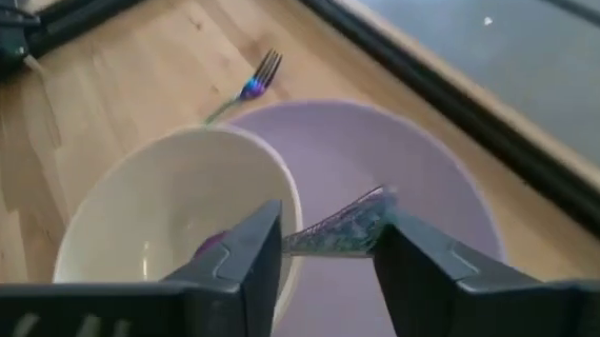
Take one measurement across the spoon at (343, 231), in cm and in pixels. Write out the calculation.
True size: about 1.3 cm
Endpoints: (333, 213), (357, 257)
Size in the image = sqrt((357 - 333)^2 + (257 - 213)^2) = 50 px
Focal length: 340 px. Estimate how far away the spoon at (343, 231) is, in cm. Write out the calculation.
Depth = focal length * true size / size in the image = 340 * 1.3 / 50 = 8.8 cm
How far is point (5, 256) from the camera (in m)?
0.302
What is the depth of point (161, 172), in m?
0.230
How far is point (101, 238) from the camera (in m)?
0.208
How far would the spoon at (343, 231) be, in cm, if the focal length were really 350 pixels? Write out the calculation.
Depth = focal length * true size / size in the image = 350 * 1.3 / 50 = 9.1 cm
